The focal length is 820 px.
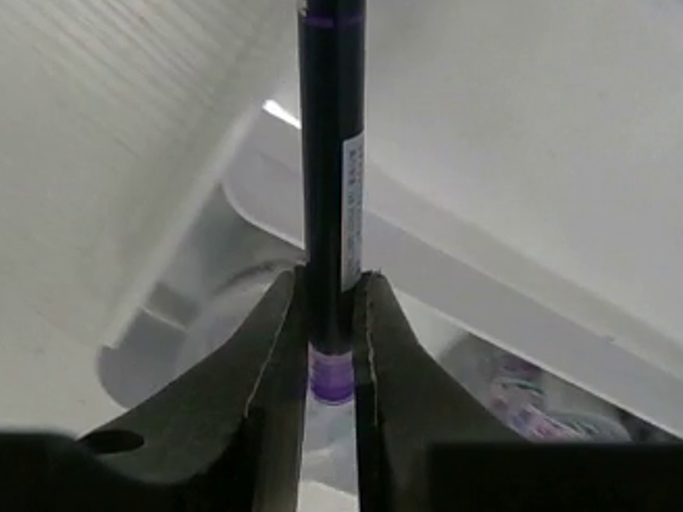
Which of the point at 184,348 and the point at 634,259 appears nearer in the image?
the point at 184,348

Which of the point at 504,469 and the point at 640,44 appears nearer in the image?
the point at 504,469

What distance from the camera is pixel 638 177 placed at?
242 mm

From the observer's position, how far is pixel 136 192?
0.239 m

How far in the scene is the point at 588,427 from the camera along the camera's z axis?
9.40 inches

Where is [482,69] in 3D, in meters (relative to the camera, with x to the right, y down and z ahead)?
(0.039, -0.051, 0.221)

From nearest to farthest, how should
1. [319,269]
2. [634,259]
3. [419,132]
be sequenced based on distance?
1. [319,269]
2. [419,132]
3. [634,259]

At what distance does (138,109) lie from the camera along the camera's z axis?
0.740ft

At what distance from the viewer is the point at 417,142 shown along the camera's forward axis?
232 mm

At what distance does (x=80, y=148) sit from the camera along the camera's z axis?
0.231 m

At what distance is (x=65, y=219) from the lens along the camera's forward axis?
0.243 meters

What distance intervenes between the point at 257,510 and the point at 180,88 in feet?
0.516

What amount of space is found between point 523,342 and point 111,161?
134mm

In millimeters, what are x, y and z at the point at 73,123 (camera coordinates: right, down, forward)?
(-74, -37, 227)

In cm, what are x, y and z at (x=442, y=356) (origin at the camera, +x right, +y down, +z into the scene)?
(3.3, 3.2, 26.7)

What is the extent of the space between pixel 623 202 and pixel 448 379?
0.172 m

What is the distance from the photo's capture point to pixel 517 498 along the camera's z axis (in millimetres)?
33

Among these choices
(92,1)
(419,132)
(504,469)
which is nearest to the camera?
(504,469)

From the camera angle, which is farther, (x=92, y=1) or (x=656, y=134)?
(x=656, y=134)

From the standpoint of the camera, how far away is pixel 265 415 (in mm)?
91

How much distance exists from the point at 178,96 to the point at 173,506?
7.30 inches

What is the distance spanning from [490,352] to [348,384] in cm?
10.8

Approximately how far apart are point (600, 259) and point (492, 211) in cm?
4.1
